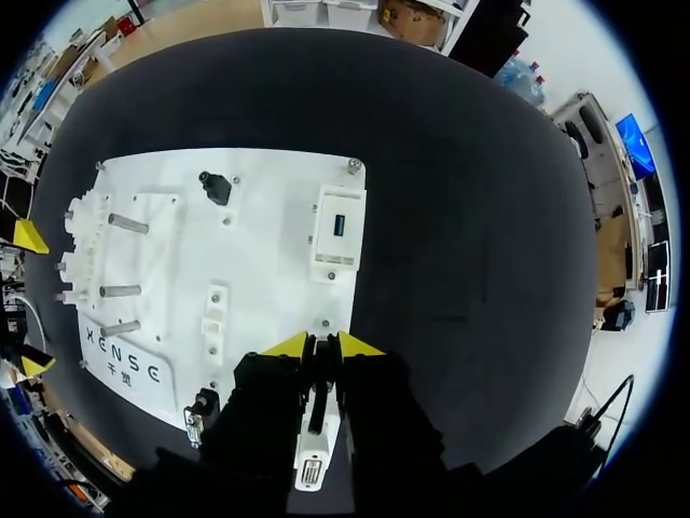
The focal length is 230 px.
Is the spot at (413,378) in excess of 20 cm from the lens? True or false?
false
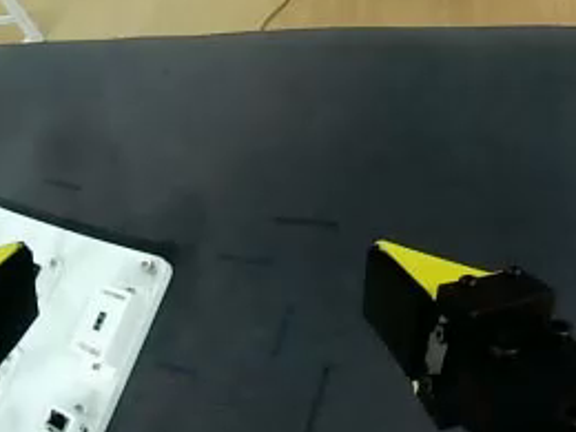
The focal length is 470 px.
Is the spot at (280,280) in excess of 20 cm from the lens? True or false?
true
